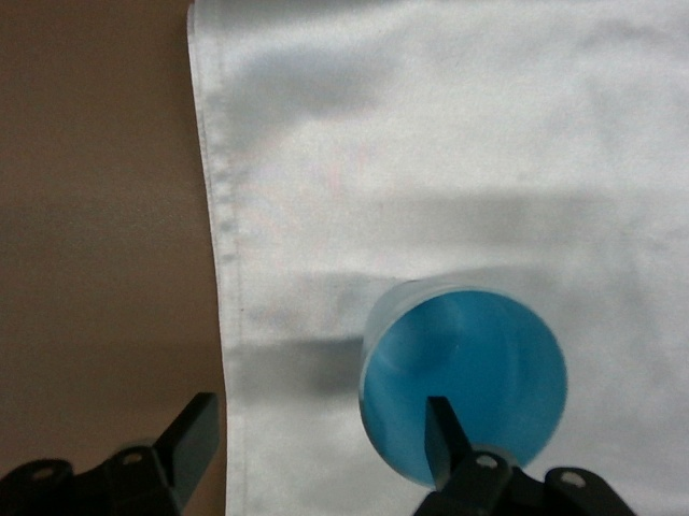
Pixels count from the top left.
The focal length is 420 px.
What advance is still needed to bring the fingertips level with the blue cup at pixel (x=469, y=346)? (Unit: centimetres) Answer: ~5.6 cm.
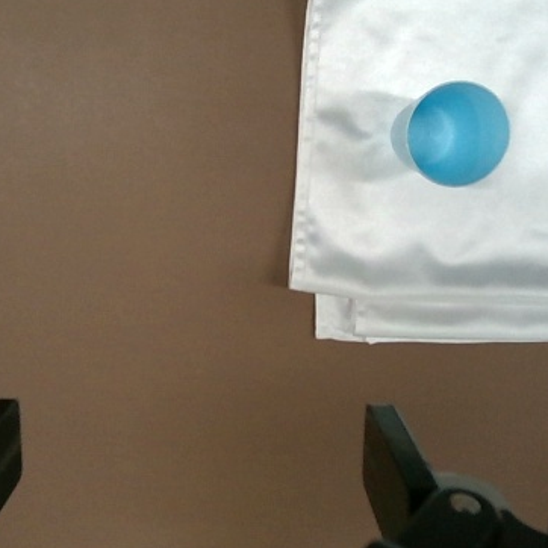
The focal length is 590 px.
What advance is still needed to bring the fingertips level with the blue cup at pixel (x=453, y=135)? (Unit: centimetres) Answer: ~34.0 cm.
